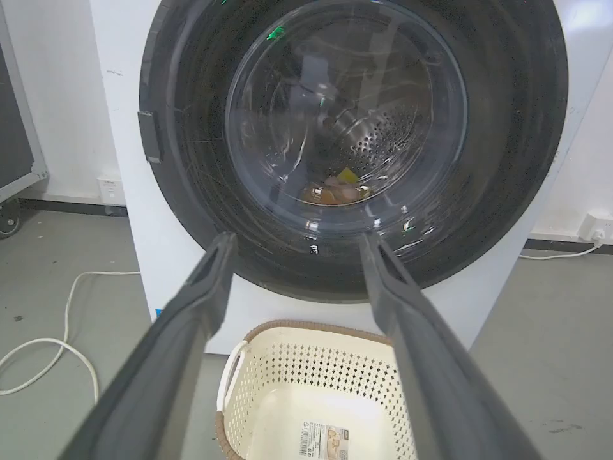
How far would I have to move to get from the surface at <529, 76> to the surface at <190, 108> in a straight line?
388 mm
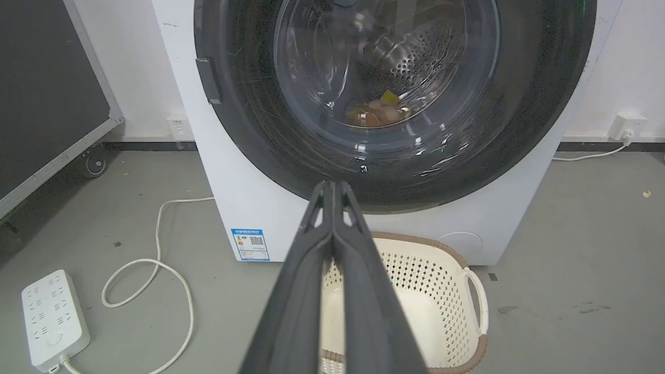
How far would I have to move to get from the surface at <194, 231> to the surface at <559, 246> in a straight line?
995 mm
